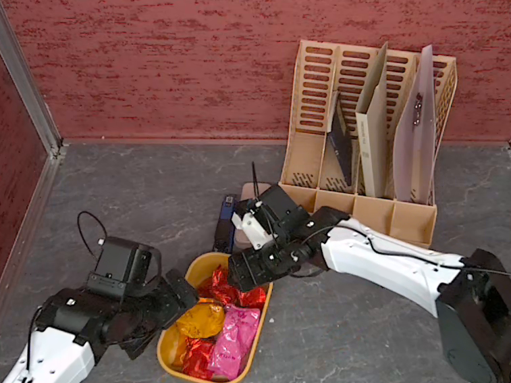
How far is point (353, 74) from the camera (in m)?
1.105
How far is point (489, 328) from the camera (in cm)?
51.9
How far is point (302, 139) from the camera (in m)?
1.234
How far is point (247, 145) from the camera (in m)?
1.236
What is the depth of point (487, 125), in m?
1.232
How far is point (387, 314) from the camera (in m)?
0.948
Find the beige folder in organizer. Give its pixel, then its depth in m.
(370, 112), 0.866 m
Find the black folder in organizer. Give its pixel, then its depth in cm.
(343, 142), 103.9 cm
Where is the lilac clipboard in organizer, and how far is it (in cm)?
(414, 142), 119.2 cm
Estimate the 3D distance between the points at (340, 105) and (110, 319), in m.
0.726
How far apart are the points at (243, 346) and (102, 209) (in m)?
0.476
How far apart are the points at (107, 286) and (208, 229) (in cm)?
46.0
